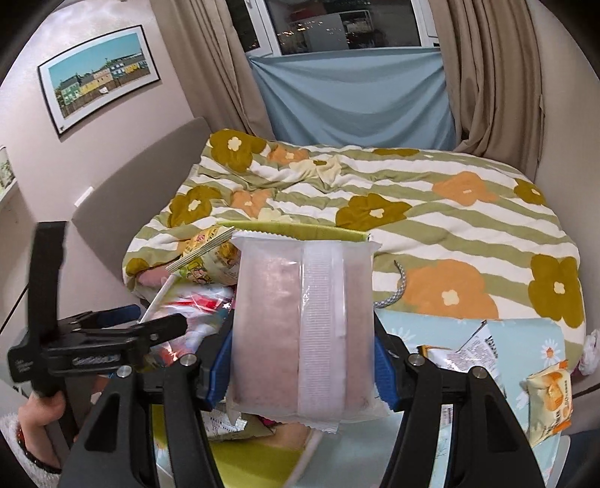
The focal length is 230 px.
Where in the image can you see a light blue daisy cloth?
(525, 338)

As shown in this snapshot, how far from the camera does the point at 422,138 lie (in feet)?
3.782

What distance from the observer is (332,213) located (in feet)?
2.589

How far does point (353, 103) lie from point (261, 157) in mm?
688

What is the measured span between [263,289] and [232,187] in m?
1.056

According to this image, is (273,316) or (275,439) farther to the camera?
(275,439)

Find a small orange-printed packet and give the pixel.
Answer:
(551, 405)

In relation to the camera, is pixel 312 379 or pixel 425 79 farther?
pixel 425 79

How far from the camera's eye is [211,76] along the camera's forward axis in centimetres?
101.5

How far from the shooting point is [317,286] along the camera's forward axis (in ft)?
0.312

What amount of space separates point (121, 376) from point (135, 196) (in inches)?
49.02

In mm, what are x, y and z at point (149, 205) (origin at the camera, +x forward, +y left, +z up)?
(1016, 806, 269)

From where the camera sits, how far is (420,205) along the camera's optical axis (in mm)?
689

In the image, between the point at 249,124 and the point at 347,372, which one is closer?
the point at 347,372

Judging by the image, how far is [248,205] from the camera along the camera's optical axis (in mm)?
977

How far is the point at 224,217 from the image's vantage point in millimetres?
834

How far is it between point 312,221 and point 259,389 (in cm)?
71.7

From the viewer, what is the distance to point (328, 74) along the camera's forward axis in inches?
41.22

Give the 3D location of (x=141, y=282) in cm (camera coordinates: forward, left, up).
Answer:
(78.3, 65.7, -10.9)

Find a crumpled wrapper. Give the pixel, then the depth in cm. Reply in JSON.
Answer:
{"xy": [473, 349], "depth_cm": 19.1}

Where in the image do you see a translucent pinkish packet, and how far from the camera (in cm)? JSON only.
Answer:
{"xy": [304, 323], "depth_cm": 9.0}

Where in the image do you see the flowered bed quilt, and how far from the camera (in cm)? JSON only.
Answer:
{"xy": [413, 210], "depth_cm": 68.0}
